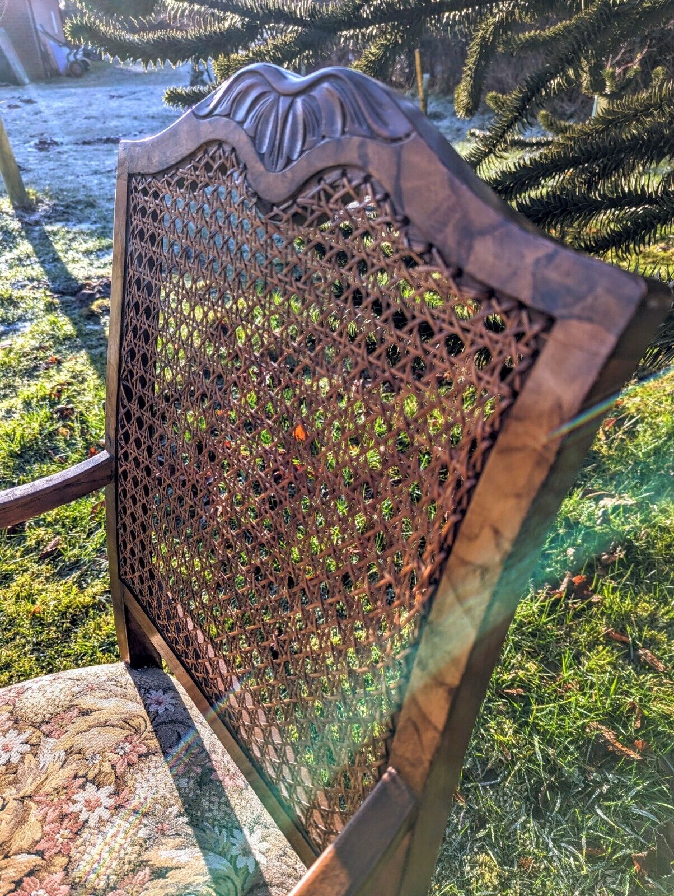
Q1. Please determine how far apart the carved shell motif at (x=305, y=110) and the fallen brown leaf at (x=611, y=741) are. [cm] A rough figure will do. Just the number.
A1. 81

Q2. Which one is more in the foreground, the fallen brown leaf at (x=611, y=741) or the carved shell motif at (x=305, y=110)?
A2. carved shell motif

